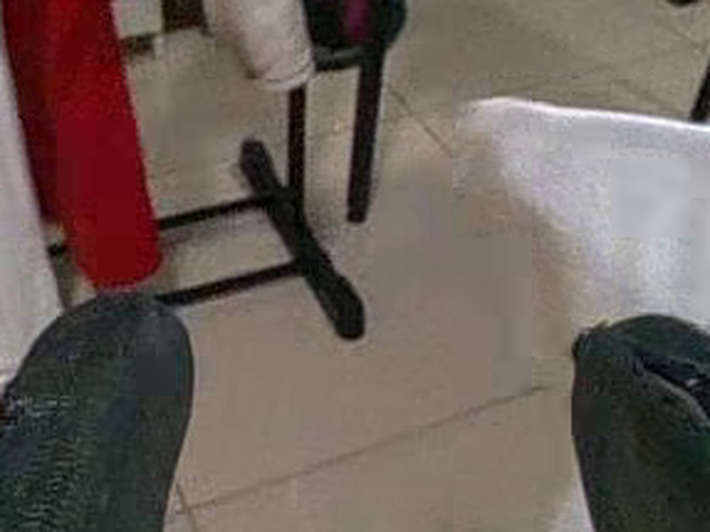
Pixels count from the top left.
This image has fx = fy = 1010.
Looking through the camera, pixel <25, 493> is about 6 cm away.
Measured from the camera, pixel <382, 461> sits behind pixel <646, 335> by 90 cm.
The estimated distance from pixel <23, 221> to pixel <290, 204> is 36 cm.
